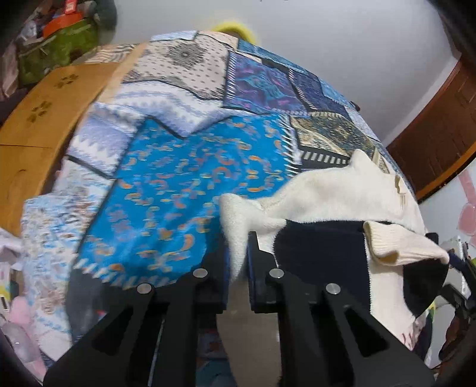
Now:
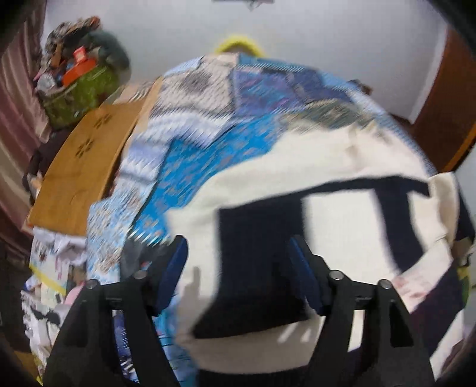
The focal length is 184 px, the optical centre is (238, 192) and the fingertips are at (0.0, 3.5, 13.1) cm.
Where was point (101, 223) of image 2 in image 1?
[37, 235]
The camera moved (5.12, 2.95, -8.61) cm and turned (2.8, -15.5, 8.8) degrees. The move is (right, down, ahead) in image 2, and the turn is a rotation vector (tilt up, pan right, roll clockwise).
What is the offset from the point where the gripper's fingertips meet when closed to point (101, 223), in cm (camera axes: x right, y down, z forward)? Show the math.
In image 1: (37, 235)
Lens distortion: too large to triangulate
Depth by eye ≈ 22.3 cm
Right of the camera ≈ -21.3 cm
Down from the camera ≈ 4.8 cm
From the fingertips = (right, down, depth) − fingertips = (-21.3, 4.8, 22.3) − (0.0, 3.5, 13.1) = (-21.3, 1.3, 9.2) cm
Between the fingers? no
